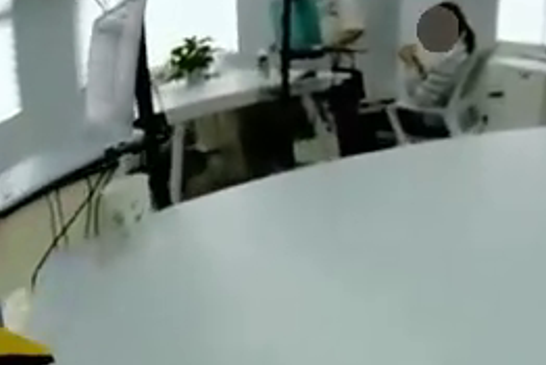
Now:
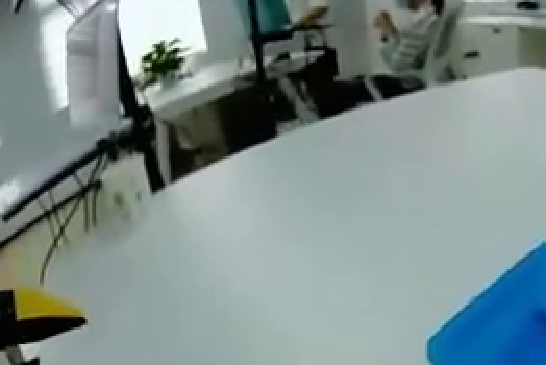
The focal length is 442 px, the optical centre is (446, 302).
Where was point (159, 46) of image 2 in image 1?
[190, 42]
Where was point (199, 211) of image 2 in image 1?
[201, 240]
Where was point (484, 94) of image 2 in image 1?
[503, 154]
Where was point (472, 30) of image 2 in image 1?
[500, 71]
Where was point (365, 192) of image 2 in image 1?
[368, 259]
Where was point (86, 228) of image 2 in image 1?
[87, 235]
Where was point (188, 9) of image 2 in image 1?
[225, 8]
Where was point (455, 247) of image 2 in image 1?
[452, 343]
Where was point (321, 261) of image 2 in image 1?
[313, 337]
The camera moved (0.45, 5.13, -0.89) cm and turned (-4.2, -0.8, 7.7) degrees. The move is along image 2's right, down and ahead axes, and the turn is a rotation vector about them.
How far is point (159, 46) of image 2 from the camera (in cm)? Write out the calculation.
In image 1: (190, 42)
Lens distortion: too large to triangulate
Depth by eye ≈ 205.7 cm
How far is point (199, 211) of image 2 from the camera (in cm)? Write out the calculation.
In image 1: (201, 240)
Lens distortion: too large to triangulate
Depth by eye ≈ 47.6 cm
